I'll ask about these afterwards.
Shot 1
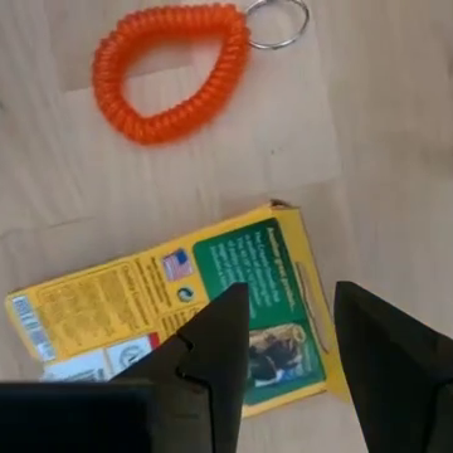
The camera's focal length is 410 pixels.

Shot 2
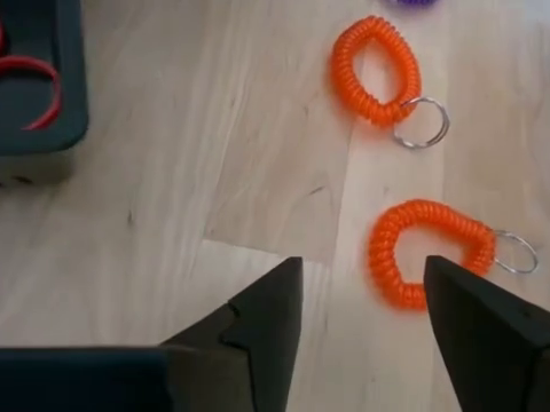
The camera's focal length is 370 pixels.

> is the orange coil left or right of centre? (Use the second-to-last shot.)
left
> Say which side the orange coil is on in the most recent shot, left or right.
right
